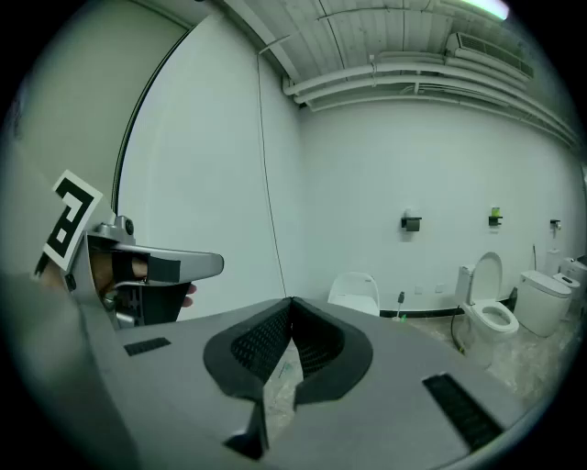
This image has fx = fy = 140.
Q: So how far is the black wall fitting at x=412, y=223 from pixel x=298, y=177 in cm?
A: 122.8cm
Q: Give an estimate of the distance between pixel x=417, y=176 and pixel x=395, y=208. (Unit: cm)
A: 41.3cm
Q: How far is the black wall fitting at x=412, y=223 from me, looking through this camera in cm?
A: 105.2cm
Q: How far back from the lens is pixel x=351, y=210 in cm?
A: 138.2cm
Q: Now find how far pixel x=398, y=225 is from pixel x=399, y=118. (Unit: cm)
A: 118.3cm
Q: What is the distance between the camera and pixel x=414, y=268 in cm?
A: 113.2cm
